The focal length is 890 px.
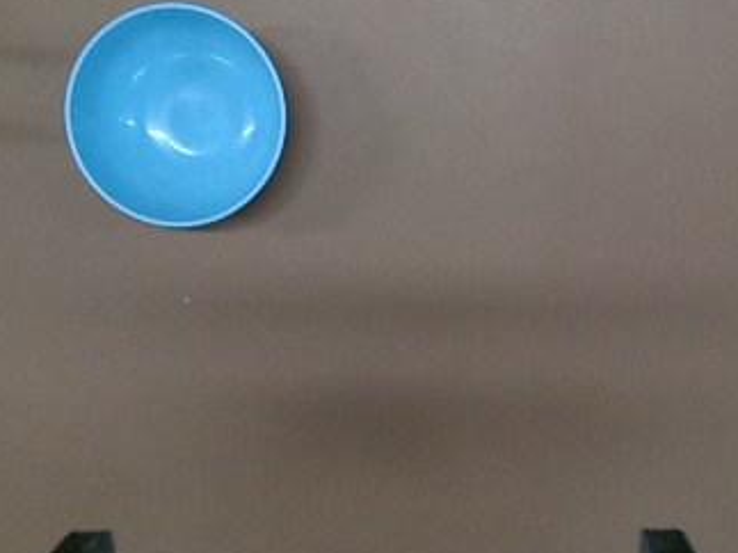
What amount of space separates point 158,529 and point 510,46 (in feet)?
1.349

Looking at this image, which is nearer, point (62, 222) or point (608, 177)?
point (608, 177)

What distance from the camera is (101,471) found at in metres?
0.641

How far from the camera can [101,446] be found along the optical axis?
638mm

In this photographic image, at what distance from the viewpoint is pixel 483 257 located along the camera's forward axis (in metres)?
0.589

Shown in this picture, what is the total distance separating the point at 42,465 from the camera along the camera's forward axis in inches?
25.38

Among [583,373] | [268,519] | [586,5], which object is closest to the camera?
[586,5]

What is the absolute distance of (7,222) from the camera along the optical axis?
2.023 feet

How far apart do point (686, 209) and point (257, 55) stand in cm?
29.5

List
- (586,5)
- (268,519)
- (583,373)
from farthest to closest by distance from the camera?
1. (268,519)
2. (583,373)
3. (586,5)

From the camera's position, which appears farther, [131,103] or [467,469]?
[467,469]

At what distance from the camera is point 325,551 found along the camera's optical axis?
0.635 metres

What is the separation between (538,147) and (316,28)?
0.165m

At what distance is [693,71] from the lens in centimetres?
55.5

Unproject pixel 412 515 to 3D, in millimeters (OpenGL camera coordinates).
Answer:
(31, -164, -625)

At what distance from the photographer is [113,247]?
2.011 ft

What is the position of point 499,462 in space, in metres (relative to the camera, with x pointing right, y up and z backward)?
(0.090, -0.127, -0.612)

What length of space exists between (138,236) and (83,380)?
0.109 m

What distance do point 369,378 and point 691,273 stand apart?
0.228 m

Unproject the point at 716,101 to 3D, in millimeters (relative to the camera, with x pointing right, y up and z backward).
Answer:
(227, 114, -557)

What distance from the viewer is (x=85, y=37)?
59.0cm

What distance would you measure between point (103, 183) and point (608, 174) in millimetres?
322
